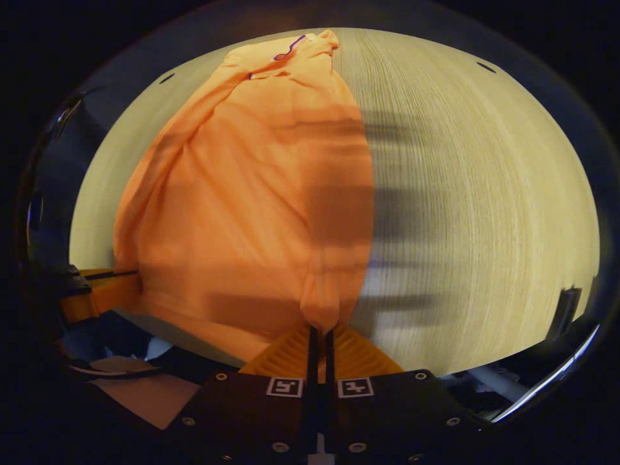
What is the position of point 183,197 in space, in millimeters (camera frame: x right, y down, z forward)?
(-130, -41, 181)

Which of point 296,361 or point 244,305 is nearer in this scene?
point 296,361

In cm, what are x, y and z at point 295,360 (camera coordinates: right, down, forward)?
(-0.9, 8.0, 9.4)

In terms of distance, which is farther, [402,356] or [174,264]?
[174,264]

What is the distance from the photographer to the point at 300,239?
159 mm

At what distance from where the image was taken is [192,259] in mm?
169

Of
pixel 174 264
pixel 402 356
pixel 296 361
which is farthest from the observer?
pixel 174 264

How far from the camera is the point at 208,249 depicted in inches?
6.62

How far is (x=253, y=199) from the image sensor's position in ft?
0.548

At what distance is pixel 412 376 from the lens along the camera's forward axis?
62mm

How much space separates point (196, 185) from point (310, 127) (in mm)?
128

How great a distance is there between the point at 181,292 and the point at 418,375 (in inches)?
8.08

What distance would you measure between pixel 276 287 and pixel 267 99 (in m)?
0.224

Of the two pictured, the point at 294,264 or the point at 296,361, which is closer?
the point at 296,361

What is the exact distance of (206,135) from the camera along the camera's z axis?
0.188m

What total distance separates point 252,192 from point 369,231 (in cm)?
10.4

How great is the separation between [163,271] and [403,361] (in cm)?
25.8

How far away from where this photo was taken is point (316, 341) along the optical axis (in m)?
0.113

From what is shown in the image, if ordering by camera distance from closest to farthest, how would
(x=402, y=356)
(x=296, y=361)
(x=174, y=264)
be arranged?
(x=296, y=361)
(x=402, y=356)
(x=174, y=264)

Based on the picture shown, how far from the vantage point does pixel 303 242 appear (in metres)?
0.159

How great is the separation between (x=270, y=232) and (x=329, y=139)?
10.6 centimetres

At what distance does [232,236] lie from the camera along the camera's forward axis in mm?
167

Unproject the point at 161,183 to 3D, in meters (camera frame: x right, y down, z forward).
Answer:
(-0.171, -0.064, 0.186)
